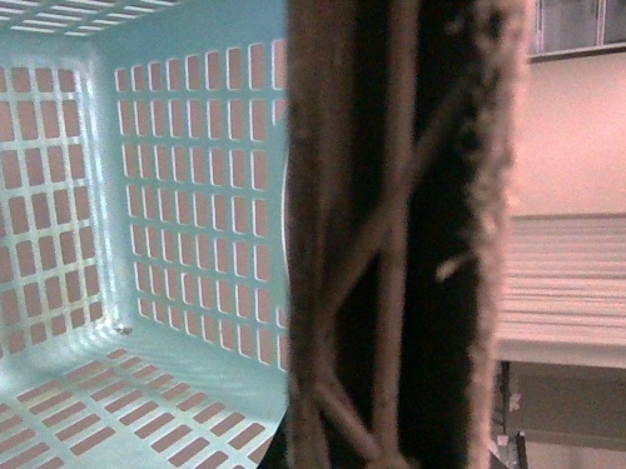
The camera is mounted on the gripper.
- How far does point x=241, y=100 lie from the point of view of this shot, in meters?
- Roughly 0.269 m from the viewpoint.
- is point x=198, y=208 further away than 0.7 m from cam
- no
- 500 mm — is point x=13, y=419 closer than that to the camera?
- yes
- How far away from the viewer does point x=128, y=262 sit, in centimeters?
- 35.2 cm, roughly.
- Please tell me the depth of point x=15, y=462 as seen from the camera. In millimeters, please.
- It's about 257 mm away.
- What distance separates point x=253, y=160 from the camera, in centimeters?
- Maybe 27.5 cm.
